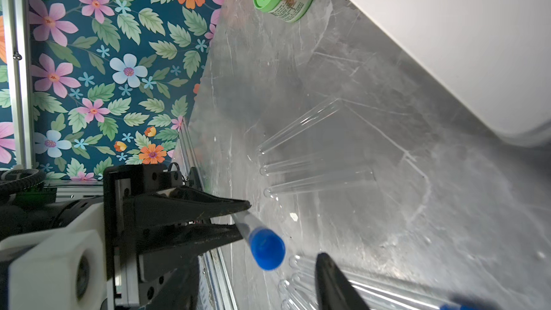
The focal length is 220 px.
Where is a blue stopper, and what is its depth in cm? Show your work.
Pixel: (271, 244)
Endpoints: (253, 255), (282, 240)
Span in the image = sqrt((282 - 253)**2 + (255 - 240)**2) = 33 px
Real span ~ 1.6 cm
Depth = focal length * real span / span in the image = 220 * 1.6 / 33 = 10.7 cm
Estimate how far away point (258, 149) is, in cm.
33.1
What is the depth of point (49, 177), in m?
0.702
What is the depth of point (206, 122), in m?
0.529
